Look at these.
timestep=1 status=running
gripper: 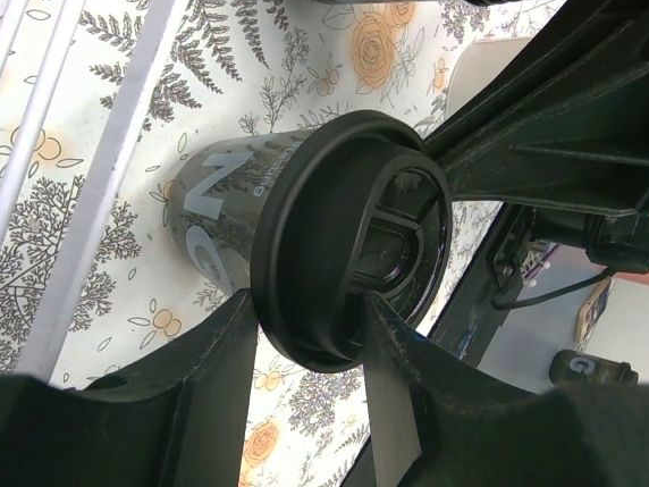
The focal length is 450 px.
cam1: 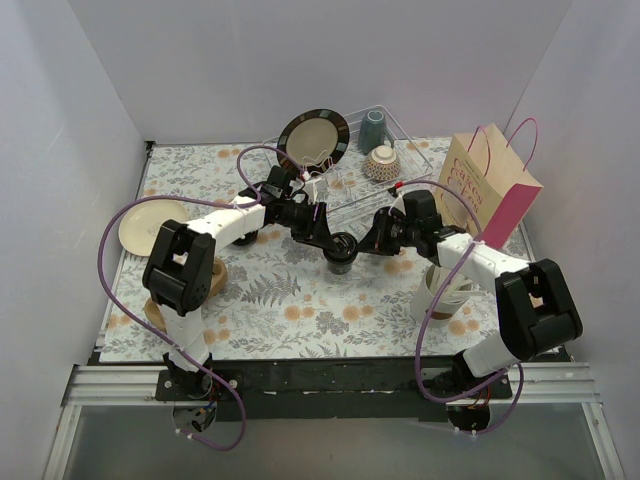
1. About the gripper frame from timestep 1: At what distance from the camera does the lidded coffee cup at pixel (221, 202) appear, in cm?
approx. 15.8 centimetres
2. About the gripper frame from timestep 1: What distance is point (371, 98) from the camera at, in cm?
approx. 28.0 centimetres
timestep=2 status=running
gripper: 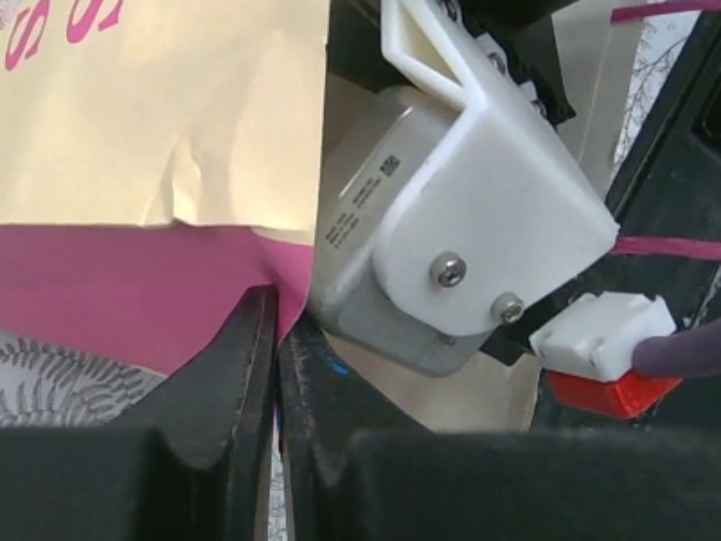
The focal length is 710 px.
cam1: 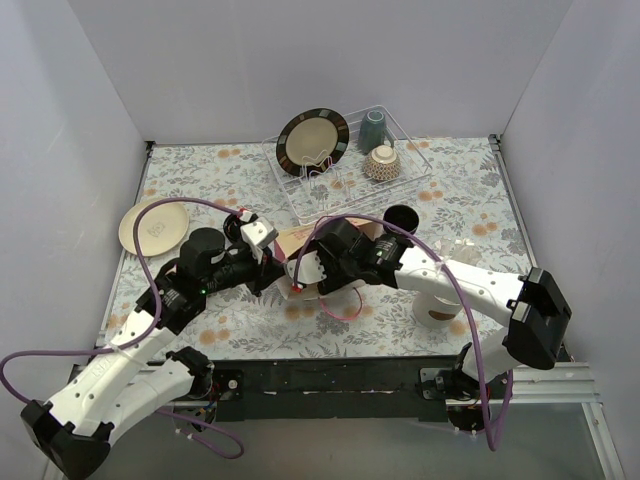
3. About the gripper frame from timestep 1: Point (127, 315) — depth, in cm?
approx. 19.6 centimetres
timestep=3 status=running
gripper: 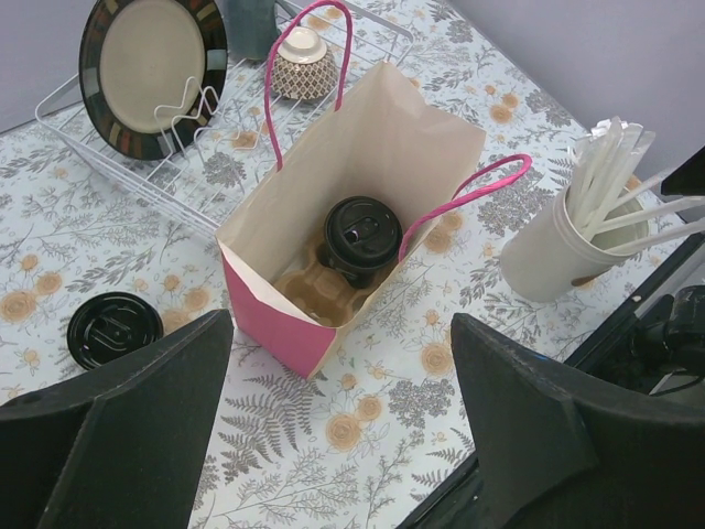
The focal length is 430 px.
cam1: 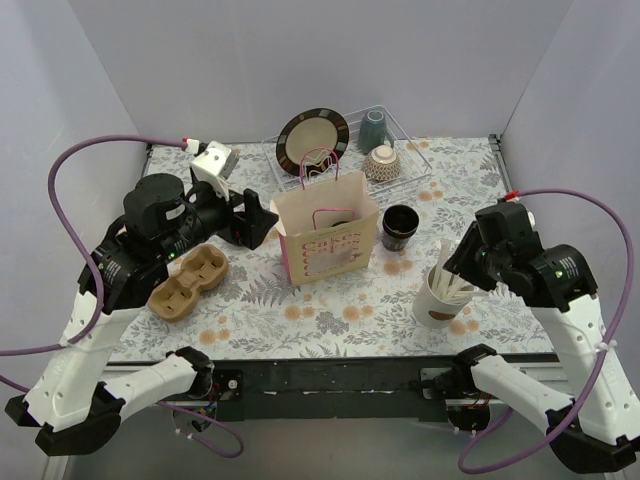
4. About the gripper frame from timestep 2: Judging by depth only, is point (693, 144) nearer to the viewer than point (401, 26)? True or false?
false
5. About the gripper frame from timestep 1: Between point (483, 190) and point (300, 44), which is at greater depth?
point (300, 44)
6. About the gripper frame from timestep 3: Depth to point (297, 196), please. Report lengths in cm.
approx. 38.6 centimetres
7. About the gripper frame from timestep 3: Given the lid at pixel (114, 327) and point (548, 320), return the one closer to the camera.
the lid at pixel (114, 327)
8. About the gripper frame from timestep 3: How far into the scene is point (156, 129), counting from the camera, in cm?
approx. 55.5 centimetres
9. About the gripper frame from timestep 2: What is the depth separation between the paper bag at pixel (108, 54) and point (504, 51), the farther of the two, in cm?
approx. 2.4 centimetres
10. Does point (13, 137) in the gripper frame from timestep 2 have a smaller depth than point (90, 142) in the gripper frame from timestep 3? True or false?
true
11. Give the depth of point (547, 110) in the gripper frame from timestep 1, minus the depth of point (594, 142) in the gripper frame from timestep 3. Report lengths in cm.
-30.7 centimetres
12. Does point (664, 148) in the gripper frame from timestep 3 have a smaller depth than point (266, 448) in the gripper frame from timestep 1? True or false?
false
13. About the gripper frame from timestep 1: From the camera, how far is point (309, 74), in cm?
approx. 24.0 centimetres
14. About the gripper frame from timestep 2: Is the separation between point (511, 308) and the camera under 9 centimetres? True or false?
false
